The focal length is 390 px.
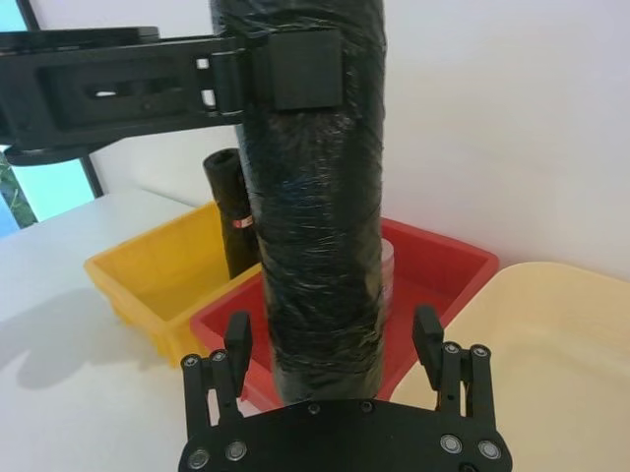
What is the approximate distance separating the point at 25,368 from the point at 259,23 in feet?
1.440

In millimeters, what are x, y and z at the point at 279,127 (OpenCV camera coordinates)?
(-12, -33, 119)

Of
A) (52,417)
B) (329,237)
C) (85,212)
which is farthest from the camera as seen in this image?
(85,212)

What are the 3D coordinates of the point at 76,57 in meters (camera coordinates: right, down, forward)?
(-0.058, -0.043, 0.093)

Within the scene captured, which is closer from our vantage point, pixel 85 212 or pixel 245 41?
pixel 245 41

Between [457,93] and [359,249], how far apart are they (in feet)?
0.912

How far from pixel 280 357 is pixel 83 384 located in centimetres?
31.7

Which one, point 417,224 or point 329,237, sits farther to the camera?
point 417,224

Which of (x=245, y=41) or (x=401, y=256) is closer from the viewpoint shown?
(x=245, y=41)

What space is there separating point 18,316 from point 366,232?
1.643 ft

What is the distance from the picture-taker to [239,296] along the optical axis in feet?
1.163

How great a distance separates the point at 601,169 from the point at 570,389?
0.183m

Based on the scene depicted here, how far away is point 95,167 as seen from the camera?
849mm

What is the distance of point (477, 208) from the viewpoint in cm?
39.1

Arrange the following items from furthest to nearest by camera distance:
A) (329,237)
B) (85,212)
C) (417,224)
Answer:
(85,212) → (417,224) → (329,237)

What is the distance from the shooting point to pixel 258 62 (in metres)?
0.110

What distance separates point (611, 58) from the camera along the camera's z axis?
269mm

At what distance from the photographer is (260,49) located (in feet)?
0.356

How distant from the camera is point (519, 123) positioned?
0.328 m

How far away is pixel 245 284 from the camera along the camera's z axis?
1.195ft

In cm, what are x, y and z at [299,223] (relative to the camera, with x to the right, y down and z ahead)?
(-0.6, -0.4, 13.4)

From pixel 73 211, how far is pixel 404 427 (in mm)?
764

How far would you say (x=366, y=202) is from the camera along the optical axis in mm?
138
